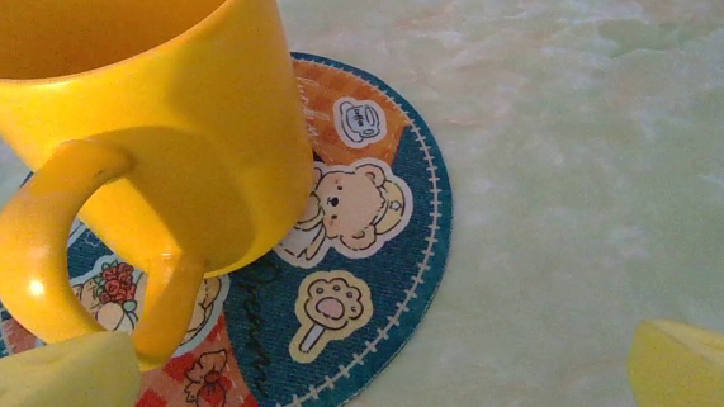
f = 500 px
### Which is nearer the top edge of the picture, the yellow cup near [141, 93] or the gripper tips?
the yellow cup near [141, 93]

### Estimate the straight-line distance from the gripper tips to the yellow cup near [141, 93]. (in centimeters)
approximately 7.1 centimeters

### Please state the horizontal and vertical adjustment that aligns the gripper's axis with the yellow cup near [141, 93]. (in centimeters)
5.0 centimeters left, then 4.1 centimeters up

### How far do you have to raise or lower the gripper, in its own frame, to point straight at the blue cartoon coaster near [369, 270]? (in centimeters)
3.7 centimeters down

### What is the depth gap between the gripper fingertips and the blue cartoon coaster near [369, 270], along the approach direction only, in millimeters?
approximately 71 millimeters

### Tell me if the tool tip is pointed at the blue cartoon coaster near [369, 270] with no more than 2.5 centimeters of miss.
no

